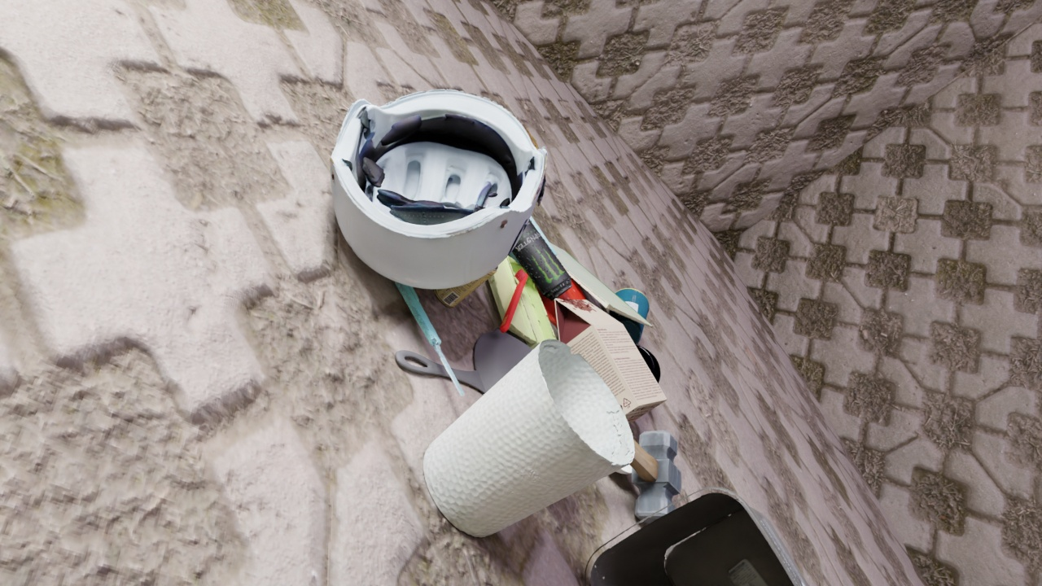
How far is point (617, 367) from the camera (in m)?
1.11
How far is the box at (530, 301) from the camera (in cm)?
110.4
